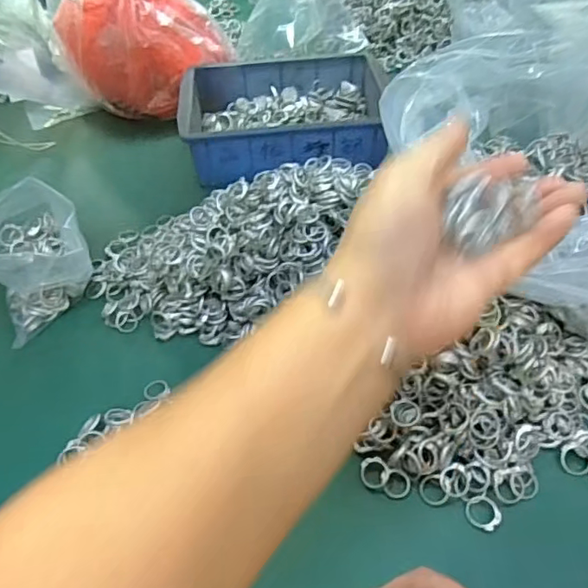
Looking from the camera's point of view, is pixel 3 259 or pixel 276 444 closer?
pixel 276 444

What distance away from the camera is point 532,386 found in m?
0.379

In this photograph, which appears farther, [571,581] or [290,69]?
[290,69]

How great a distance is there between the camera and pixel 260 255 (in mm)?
447

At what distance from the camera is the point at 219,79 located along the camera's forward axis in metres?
0.701

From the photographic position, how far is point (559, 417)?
0.383m

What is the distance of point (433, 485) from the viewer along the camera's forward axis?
364 millimetres

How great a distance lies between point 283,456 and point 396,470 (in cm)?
20.3

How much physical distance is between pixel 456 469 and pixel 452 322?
0.610 feet

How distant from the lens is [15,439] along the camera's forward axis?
42.4 centimetres

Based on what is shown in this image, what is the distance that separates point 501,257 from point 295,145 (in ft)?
1.263

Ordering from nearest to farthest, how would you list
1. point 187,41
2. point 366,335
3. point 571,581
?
point 366,335, point 571,581, point 187,41

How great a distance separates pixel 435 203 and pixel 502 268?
4.9cm

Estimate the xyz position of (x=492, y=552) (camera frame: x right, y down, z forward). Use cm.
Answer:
(12.7, 16.6, 34.1)

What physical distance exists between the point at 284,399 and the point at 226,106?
0.582 meters

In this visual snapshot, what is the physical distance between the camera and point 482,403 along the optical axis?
1.212ft

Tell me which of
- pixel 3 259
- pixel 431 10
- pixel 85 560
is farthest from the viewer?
pixel 431 10

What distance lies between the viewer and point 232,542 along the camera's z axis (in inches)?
7.16

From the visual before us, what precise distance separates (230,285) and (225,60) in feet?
1.292

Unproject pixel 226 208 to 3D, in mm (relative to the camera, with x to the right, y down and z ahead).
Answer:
(-60, -76, 478)

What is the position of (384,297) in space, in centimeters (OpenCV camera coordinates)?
(3.6, 0.1, 21.1)

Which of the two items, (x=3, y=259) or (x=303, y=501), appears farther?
(x=3, y=259)

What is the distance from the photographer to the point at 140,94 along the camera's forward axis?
68.3 cm
